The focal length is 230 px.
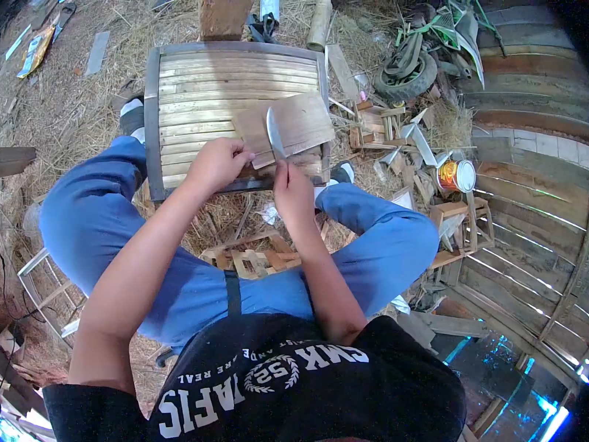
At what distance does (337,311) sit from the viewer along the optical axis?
1.260 ft

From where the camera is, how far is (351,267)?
49.4 centimetres

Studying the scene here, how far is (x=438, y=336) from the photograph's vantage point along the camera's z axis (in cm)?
127.7

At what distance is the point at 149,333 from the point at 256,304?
0.718ft

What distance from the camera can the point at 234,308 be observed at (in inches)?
15.56

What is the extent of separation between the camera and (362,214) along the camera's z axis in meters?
0.64

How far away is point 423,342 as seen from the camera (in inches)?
49.19

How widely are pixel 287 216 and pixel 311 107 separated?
0.751 feet

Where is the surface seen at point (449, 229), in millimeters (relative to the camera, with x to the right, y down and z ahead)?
(1000, 47, 1204)

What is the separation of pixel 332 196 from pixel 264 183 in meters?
0.36

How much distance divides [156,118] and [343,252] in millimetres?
502

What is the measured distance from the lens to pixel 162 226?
24.3 cm

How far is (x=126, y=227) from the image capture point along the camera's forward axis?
0.898 ft

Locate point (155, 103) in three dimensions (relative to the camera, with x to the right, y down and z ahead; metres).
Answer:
(-0.261, -0.230, 0.331)

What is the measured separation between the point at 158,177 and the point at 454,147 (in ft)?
4.33

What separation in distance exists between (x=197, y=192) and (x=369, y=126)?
0.94m

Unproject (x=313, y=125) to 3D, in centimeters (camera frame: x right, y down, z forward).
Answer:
(4.2, -19.4, 43.2)

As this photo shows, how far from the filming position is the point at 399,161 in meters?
1.08
